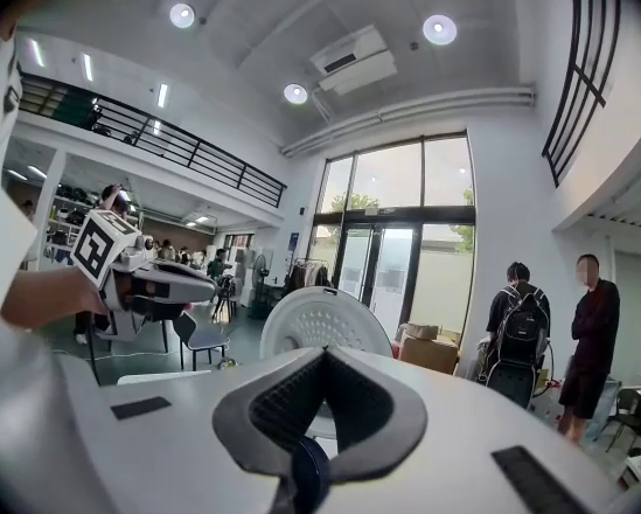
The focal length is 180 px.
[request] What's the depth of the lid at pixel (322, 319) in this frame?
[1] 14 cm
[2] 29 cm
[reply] [2]
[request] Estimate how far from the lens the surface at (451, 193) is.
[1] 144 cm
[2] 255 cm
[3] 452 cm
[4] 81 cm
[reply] [2]
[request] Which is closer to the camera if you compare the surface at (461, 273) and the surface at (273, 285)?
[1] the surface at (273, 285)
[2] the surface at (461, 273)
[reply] [2]
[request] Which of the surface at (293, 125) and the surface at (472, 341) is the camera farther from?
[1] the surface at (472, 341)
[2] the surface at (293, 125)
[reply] [2]
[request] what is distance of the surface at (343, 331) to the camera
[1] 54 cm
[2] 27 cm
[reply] [2]
